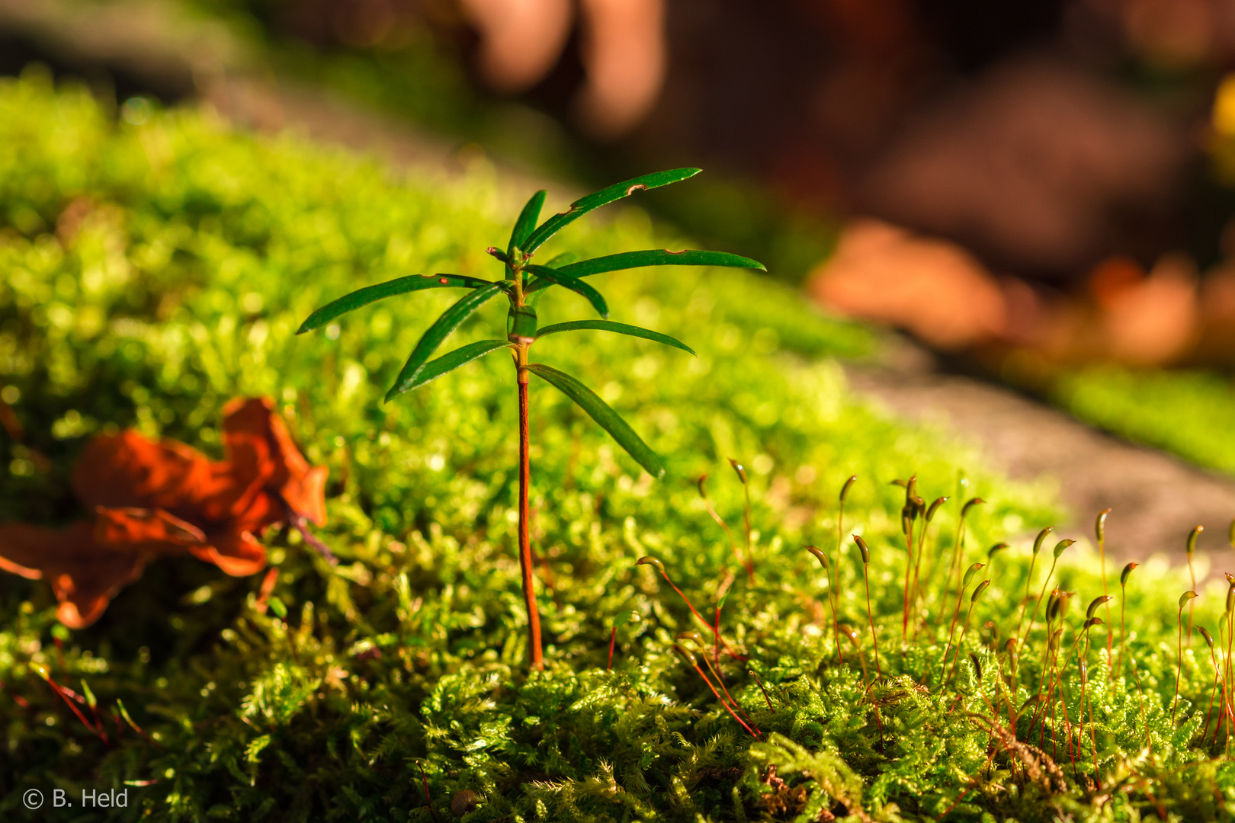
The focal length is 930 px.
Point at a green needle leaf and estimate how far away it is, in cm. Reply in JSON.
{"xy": [657, 260], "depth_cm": 10.7}
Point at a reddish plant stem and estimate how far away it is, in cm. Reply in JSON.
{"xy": [525, 526], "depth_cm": 10.7}
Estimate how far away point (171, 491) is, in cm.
14.1
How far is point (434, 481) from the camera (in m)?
0.147
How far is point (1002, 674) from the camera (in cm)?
11.4
